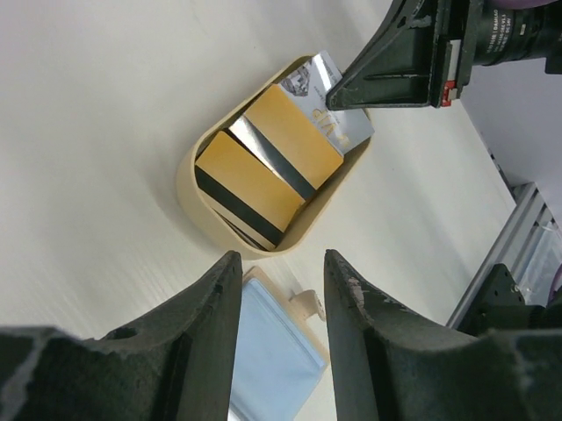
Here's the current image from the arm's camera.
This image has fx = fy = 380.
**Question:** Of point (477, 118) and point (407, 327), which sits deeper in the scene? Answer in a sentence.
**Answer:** The more distant is point (477, 118).

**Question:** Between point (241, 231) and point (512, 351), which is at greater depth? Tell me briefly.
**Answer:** Point (241, 231), by depth.

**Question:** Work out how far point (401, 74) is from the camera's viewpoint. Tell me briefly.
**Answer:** Around 0.288 m.

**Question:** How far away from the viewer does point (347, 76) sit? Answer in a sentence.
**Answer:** It's roughly 0.294 m from the lens.

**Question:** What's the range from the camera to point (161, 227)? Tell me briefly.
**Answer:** 0.265 m from the camera.

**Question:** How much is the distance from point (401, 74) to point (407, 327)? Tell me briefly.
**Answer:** Around 0.258 m, point to point.

